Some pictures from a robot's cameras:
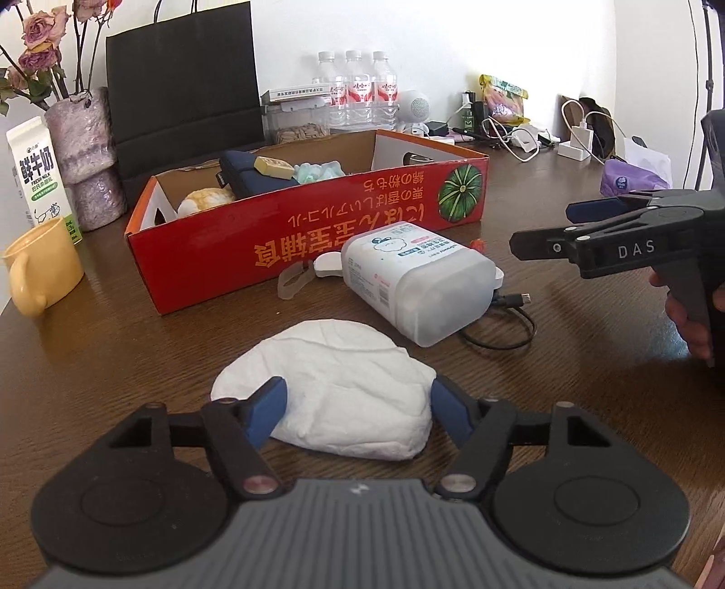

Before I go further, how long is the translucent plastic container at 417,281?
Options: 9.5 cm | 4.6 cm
9.5 cm
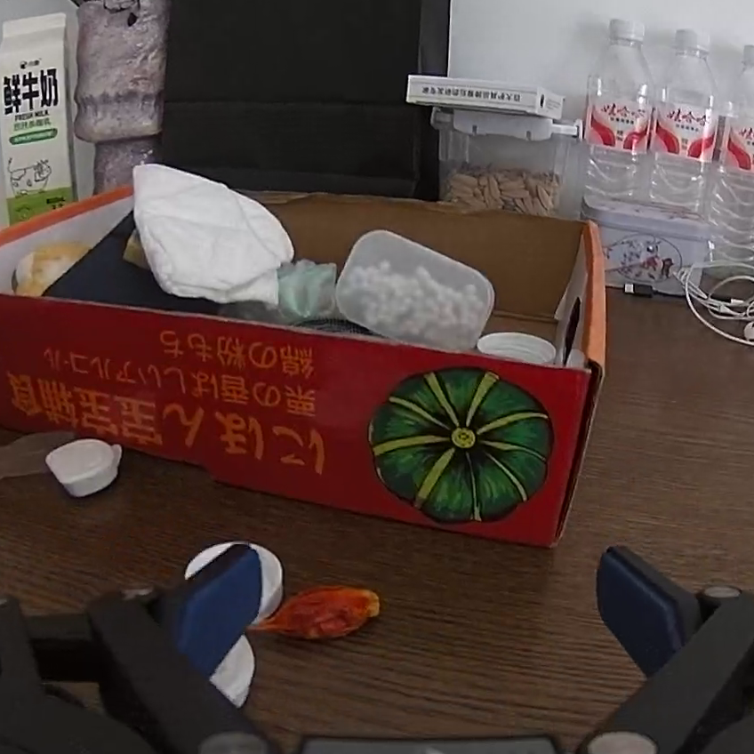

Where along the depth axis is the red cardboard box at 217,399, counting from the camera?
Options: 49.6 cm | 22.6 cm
22.6 cm
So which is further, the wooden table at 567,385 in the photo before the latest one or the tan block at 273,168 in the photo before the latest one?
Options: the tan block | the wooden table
the tan block
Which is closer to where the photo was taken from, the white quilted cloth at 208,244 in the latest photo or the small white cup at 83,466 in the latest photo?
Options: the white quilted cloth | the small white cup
the small white cup
